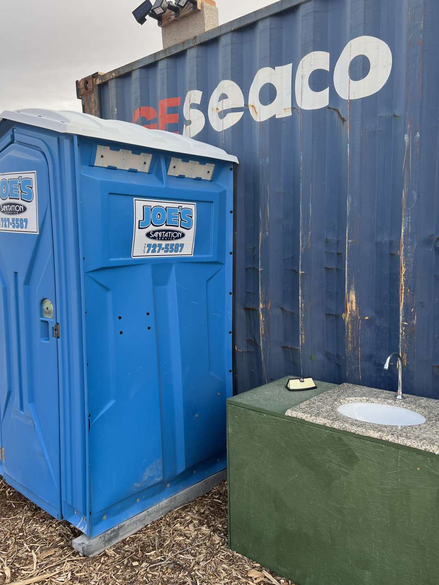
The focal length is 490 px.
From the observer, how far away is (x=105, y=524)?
2568mm

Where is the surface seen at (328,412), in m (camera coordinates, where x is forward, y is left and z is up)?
(2.24, -0.50, -0.55)

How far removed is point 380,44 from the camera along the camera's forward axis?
2552 millimetres

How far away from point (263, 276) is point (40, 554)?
2044 mm

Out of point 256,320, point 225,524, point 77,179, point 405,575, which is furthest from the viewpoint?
point 256,320

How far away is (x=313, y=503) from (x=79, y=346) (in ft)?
4.36

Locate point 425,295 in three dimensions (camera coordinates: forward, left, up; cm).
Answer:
(251, -105, -1)

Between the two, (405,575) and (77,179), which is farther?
(77,179)

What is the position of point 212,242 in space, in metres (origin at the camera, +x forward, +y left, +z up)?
(3.06, 0.04, 0.32)

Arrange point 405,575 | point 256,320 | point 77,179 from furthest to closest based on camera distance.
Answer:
point 256,320 → point 77,179 → point 405,575

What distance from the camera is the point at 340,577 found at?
2.11 meters

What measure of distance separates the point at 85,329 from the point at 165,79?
2176mm

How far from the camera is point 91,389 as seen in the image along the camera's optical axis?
8.09 feet

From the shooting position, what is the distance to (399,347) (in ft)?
8.58

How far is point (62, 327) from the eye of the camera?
248cm

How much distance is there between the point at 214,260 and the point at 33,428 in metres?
1.47

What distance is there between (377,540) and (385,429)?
1.48 ft

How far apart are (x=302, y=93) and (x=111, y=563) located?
278 centimetres

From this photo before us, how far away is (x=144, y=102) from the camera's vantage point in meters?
3.84

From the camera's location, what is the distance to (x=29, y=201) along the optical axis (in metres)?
2.55

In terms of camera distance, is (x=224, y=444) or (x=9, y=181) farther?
(x=224, y=444)

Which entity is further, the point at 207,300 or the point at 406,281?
the point at 207,300

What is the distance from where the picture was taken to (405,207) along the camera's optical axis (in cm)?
253
